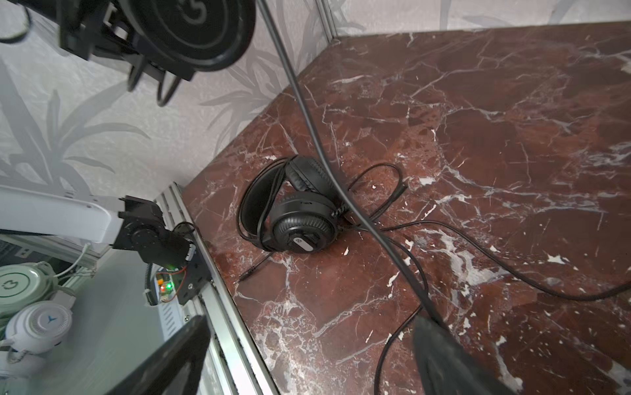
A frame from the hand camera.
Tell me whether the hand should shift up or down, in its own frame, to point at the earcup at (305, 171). Move down.
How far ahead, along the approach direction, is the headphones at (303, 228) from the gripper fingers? 18.2 cm along the approach axis.
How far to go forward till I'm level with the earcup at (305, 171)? 24.6 cm forward.
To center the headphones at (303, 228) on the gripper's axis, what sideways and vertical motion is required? Move 0.2 cm left and 7.5 cm down.
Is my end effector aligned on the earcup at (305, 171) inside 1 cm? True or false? false
